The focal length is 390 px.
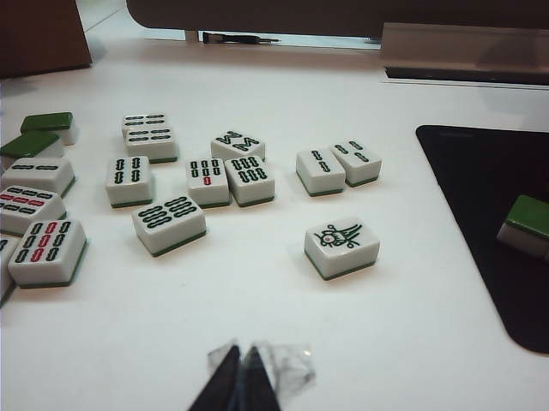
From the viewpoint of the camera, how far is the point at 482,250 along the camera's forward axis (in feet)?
0.960

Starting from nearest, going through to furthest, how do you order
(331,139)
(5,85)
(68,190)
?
(68,190) → (331,139) → (5,85)

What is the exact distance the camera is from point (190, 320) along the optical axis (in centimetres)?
23.9

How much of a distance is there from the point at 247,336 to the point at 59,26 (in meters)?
0.519

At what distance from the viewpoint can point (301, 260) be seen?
0.920ft

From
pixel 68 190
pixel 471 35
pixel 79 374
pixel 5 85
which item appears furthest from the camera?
pixel 471 35

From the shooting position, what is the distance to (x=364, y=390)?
0.208m

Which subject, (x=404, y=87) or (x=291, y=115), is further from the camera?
(x=404, y=87)

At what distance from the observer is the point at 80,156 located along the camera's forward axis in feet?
1.260

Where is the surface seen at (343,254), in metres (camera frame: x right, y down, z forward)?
(0.041, 0.032, 0.257)

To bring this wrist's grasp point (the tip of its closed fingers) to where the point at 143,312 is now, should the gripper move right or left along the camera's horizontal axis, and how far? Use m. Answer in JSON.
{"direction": "left", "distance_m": 0.076}

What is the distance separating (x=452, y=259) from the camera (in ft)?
0.937

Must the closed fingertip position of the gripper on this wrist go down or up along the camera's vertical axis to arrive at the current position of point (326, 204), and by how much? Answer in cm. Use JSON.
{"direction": "up", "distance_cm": 4.0}

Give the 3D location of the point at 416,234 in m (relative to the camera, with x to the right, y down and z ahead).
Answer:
(0.106, 0.022, 0.307)

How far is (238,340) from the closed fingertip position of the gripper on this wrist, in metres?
0.141

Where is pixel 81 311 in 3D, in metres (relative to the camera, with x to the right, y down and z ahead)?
(-0.123, 0.065, 0.241)

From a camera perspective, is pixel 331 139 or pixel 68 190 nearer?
pixel 68 190

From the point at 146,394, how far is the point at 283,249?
5.09 inches

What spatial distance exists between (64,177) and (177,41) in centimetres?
44.9

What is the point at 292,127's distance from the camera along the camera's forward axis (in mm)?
446

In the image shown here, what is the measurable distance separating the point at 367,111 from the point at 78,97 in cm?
36.4

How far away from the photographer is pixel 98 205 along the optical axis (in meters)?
0.323

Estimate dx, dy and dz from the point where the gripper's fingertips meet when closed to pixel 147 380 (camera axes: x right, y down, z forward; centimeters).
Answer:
(-6.3, 5.5, 11.4)

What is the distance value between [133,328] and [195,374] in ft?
0.164

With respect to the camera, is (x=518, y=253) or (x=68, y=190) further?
(x=68, y=190)

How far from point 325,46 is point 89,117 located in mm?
425

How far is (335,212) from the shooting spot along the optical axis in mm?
325
